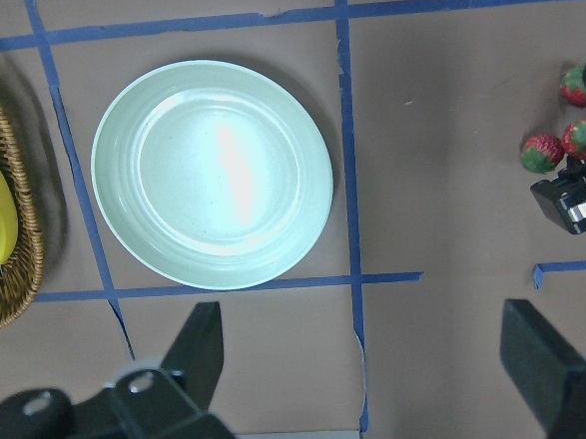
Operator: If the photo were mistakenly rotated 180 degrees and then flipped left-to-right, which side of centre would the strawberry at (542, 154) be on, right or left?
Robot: Right
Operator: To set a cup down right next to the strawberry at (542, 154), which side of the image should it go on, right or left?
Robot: Right
